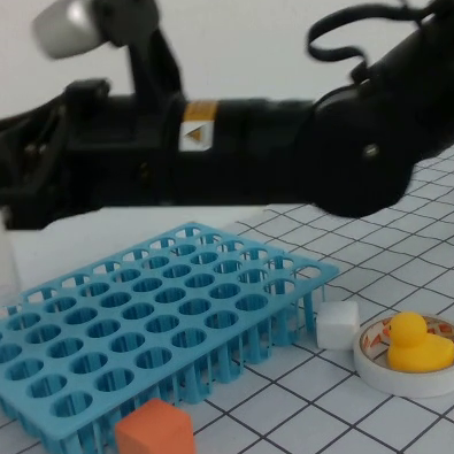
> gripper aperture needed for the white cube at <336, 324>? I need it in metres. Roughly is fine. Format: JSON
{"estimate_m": 0.03}
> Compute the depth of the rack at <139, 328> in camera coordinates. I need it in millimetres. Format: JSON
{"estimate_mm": 534}
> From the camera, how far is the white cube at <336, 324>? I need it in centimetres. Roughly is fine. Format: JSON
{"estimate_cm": 56}
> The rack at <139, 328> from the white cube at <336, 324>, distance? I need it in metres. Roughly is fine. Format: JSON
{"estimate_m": 0.16}
